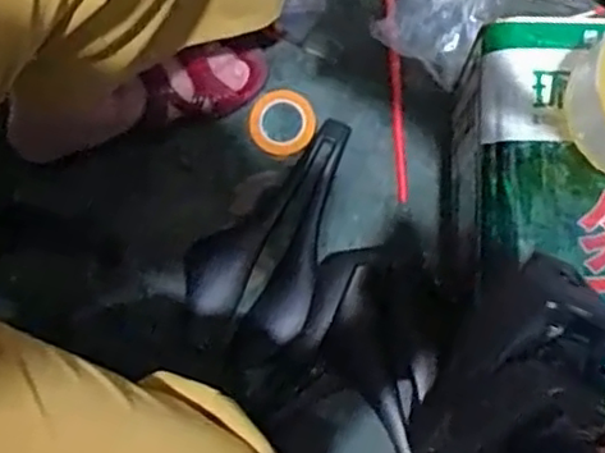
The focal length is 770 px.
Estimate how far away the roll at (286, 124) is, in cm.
72.6
